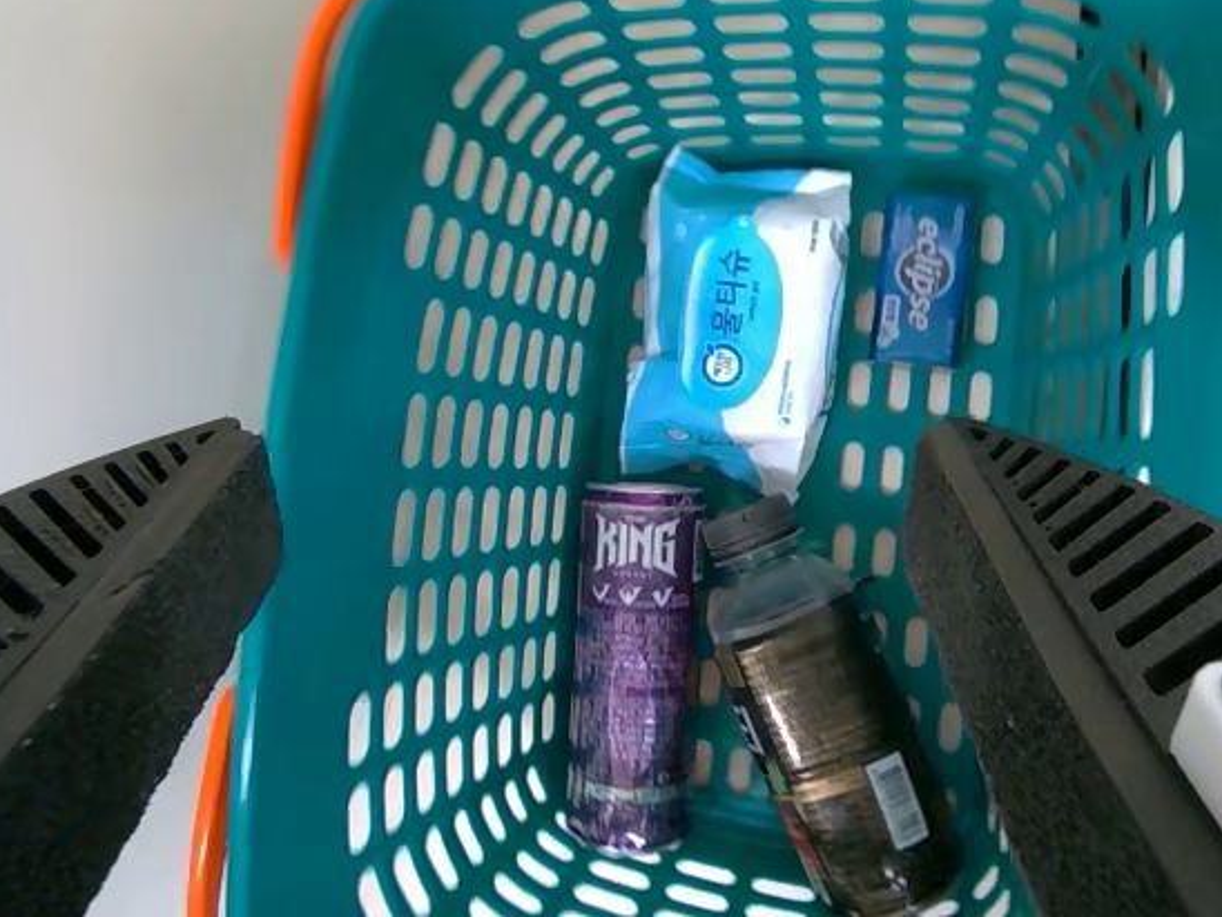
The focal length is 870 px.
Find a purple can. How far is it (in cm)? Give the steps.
Location: (636, 668)
Opposite edges: (623, 854), (642, 484)
Size in the image = √((642 - 623)² + (854 - 484)²) = 370 px
True size ≈ 15.1 cm
Distance from the camera = focal length · true size / size in the image = 870 · 15.1 / 370 = 35.5 cm
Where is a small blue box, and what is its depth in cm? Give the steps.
Location: (922, 280)
Opposite edges: (914, 361), (932, 195)
Size in the image = √((932 - 914)² + (361 - 195)²) = 167 px
True size ≈ 7.5 cm
Distance from the camera = focal length · true size / size in the image = 870 · 7.5 / 167 = 39.1 cm
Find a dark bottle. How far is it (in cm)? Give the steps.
Location: (837, 735)
Opposite edges: (747, 744), (893, 682)
Size in the image = √((893 - 747)² + (744 - 682)²) = 159 px
True size ≈ 6.3 cm
Distance from the camera = focal length · true size / size in the image = 870 · 6.3 / 159 = 34.5 cm
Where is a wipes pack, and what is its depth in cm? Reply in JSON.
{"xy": [739, 320], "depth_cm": 37.5}
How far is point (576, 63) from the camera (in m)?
0.337
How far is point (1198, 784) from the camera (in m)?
0.063
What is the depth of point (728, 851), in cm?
38.5
